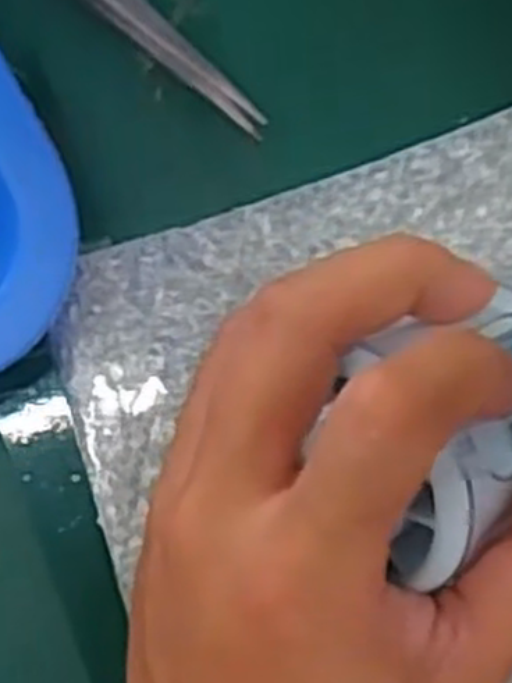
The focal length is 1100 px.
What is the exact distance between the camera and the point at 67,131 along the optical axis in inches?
11.59

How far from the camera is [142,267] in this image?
0.946 feet

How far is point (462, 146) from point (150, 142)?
0.08m

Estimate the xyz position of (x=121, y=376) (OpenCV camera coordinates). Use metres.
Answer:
(-0.035, 0.009, 0.284)

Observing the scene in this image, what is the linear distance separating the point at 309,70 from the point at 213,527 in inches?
5.53

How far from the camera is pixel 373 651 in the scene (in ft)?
0.67

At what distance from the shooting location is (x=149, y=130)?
0.969 ft

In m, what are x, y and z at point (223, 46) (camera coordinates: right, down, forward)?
(-0.009, -0.076, 0.299)

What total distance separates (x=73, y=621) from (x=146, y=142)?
0.13 metres

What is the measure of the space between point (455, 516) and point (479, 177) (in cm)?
10.9

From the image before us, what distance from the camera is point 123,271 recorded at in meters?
0.29

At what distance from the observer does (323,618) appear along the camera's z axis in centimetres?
19.7

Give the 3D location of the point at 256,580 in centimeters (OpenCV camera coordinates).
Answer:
(0.0, 4.4, 20.2)

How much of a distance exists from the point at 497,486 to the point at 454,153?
103 millimetres

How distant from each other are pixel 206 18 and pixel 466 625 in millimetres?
169

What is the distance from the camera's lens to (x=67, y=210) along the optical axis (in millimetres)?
259

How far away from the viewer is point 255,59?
0.30m

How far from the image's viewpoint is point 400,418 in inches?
7.28
